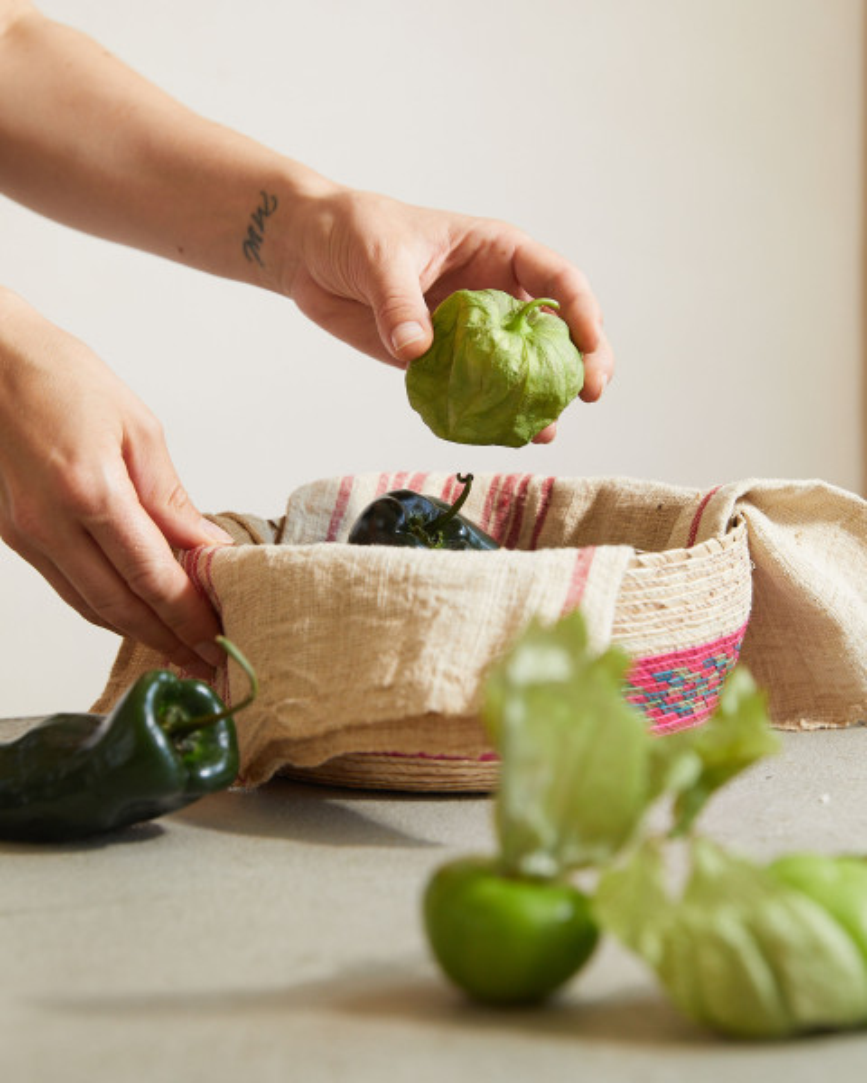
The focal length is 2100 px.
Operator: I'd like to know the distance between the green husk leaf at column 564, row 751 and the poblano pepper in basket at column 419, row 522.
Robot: Straight line: 13.2 in.
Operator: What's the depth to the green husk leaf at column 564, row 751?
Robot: Maybe 24.5 in.
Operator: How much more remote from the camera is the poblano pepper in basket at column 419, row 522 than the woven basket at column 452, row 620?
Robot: Roughly 5.1 in farther from the camera.
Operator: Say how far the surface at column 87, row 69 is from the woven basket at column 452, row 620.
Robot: Best guess: 18.1 in.
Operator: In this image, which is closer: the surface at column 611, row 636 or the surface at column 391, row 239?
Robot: Pretty sure it's the surface at column 611, row 636.
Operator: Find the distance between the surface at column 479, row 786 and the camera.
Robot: 34.6 in, roughly.
